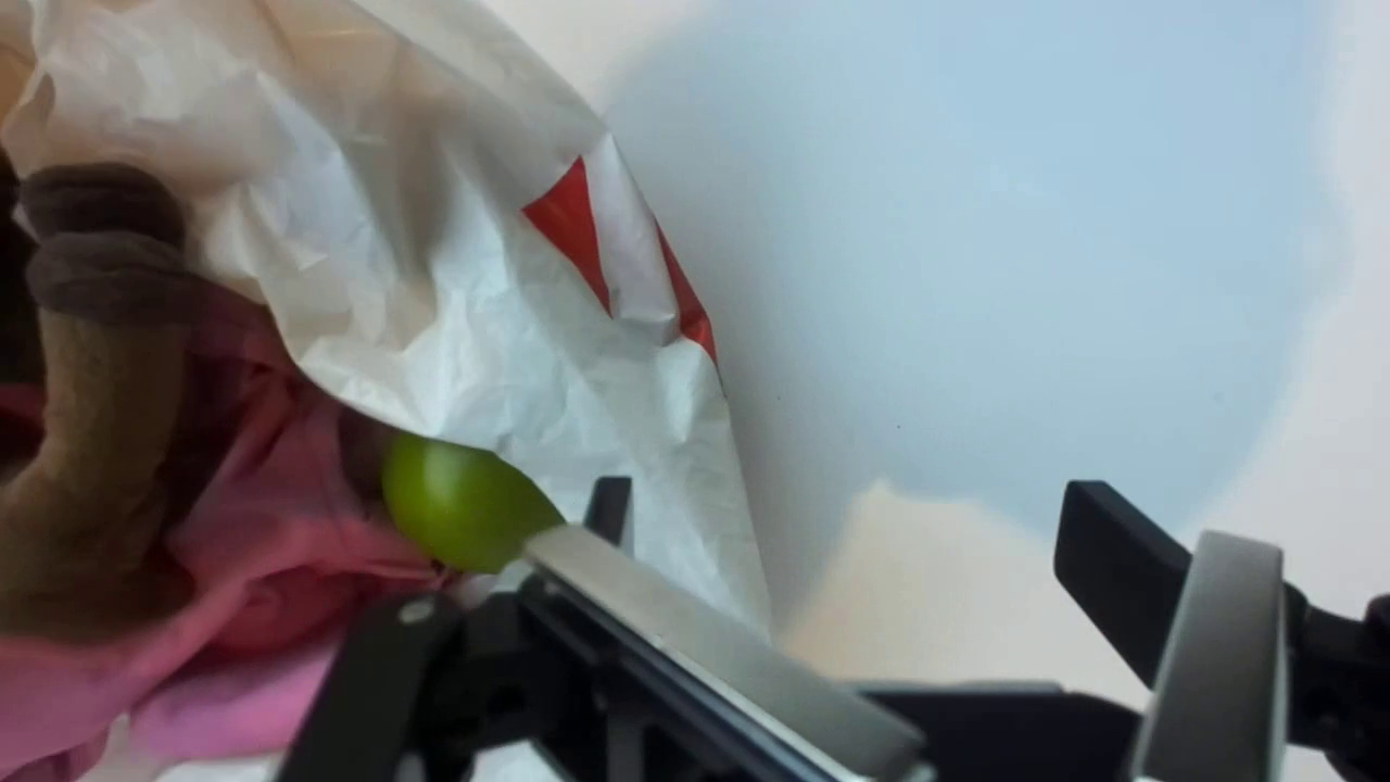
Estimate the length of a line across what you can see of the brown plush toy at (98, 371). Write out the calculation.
Real span ≈ 11.6 cm
Endpoints: (93, 641), (103, 164)
Span in the image = √((103 − 93)² + (641 − 164)²) = 477 px
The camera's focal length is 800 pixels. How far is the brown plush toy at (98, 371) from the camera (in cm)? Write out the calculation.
Depth = focal length × real span ÷ span in the image = 800 × 11.6 ÷ 477 = 19.5 cm
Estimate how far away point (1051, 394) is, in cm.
24.2
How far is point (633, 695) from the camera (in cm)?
9.2
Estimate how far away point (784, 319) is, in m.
0.247
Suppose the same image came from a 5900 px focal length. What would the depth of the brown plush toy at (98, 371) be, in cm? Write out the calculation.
Depth = focal length × real span ÷ span in the image = 5900 × 11.6 ÷ 477 = 143.5 cm
